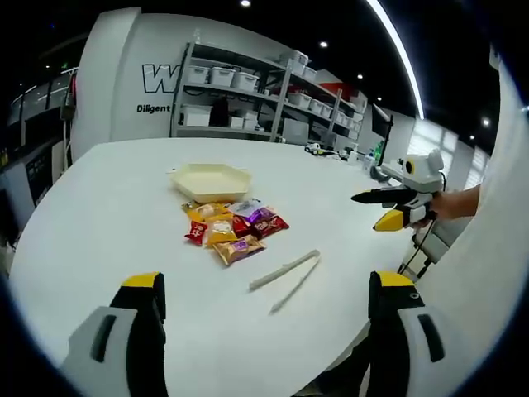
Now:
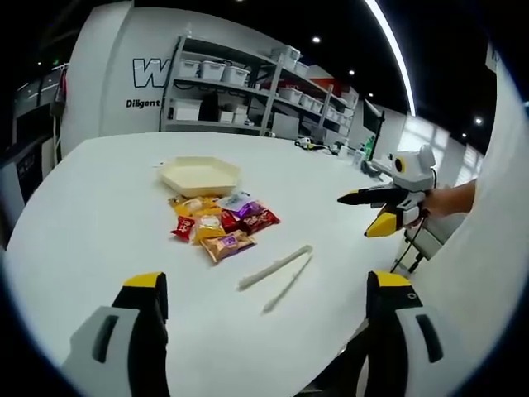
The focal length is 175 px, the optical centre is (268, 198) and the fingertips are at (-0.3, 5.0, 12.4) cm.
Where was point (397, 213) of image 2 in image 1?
[404, 211]
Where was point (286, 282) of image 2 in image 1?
[294, 284]
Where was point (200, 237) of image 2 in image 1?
[212, 241]
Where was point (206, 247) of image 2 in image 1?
[218, 251]
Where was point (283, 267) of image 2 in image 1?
[291, 270]
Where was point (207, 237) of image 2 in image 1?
[219, 241]
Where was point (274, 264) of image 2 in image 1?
[282, 267]
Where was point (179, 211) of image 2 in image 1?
[192, 216]
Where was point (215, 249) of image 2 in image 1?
[227, 253]
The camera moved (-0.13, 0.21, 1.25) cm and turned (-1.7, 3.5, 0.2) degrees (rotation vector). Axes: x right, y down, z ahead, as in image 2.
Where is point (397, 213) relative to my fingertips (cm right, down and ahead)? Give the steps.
In image 1: (404, 211)
Lens distortion: too large to triangulate
Depth by eye ≈ 19.4 cm
Right of the camera ≈ 17.9 cm
Down from the camera ≈ 2.2 cm
From the fingertips = (right, down, depth) - fingertips = (17.9, 2.2, 19.4) - (-0.3, 5.0, 12.4) = (18.2, -2.8, 7.0) cm
If I closed now, would that point be between the fingertips? no
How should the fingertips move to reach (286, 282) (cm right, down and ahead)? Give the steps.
In image 1: (294, 284)
Lens distortion: small
With the camera's turn undone = (294, 284) rotated by (1.7, -3.5, -0.2) degrees = (283, 277)
Shift in y = 277 - 282 = -5 px, too small to triangulate
Depth by eye ≈ 22.4 cm
Right of the camera ≈ 2.6 cm
Down from the camera ≈ 11.8 cm
From the fingertips = (right, down, depth) - fingertips = (2.6, 11.8, 22.4) - (-0.3, 5.0, 12.4) = (2.9, 6.8, 10.0) cm
If I closed now, would that point be between the fingertips? no
